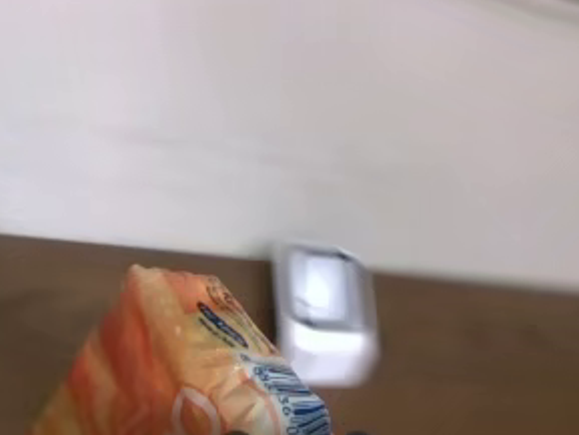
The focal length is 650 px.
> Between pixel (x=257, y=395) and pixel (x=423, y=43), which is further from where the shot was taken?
pixel (x=423, y=43)
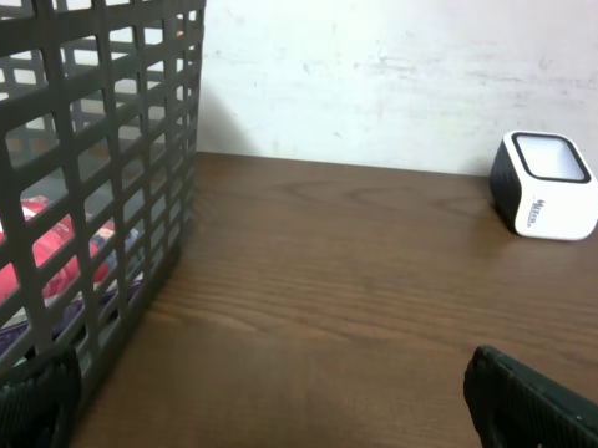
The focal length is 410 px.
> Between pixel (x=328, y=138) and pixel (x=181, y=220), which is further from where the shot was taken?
pixel (x=328, y=138)
